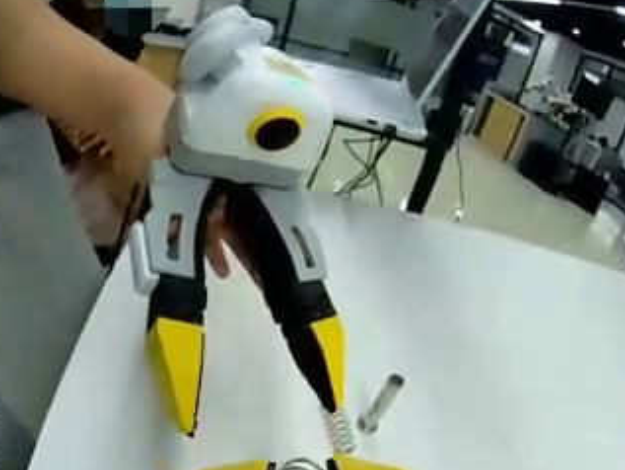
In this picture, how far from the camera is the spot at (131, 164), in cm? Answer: Approximately 23.3 cm.
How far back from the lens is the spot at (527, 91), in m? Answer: Approximately 4.909 m.
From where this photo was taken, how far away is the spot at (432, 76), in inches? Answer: Approximately 18.8 in.
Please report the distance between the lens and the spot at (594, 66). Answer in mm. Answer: Approximately 4691 mm.
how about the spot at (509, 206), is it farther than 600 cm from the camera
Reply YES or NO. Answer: NO.
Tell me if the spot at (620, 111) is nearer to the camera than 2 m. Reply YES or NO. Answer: NO.
